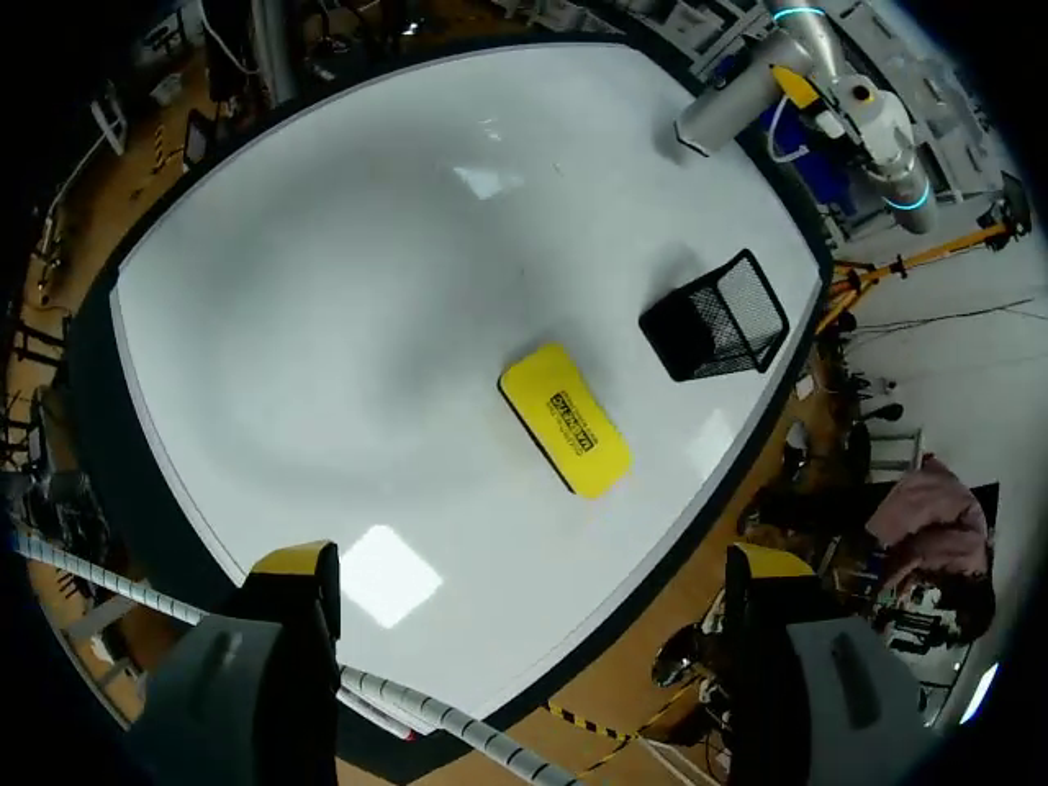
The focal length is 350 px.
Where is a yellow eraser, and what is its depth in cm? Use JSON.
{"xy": [544, 388], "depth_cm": 23.3}
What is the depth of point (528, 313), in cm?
26.0
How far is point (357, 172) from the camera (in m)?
0.224
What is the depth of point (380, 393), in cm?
22.3
